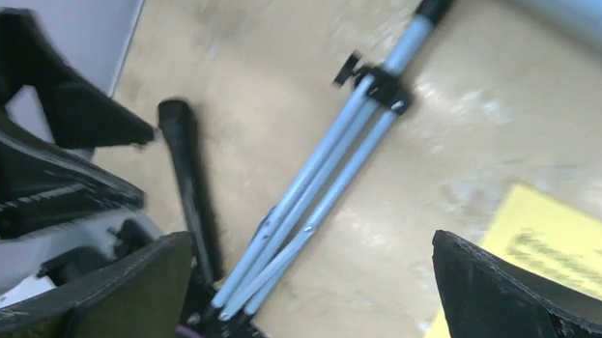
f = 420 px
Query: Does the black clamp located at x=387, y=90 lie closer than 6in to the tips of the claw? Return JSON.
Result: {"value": false}
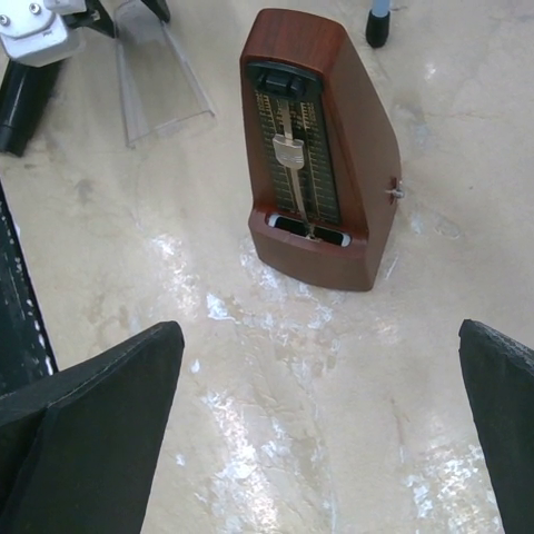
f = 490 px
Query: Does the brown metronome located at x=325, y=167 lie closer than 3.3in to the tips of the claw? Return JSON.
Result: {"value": false}
